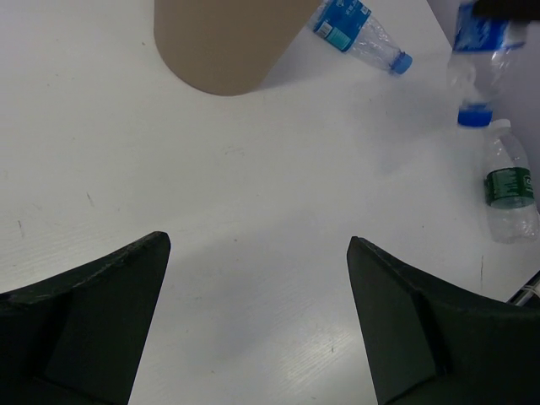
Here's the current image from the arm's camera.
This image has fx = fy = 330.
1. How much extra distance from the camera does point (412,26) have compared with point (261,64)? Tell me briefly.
About 258 mm further away.
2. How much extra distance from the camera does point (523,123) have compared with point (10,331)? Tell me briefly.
About 591 mm further away.
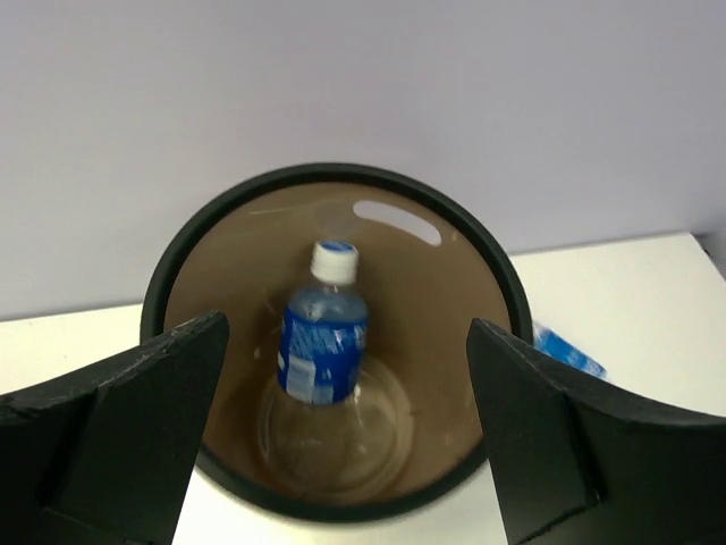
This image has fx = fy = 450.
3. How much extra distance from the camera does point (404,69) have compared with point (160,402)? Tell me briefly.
About 205 mm further away.
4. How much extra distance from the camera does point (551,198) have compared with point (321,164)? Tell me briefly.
About 196 mm further away.
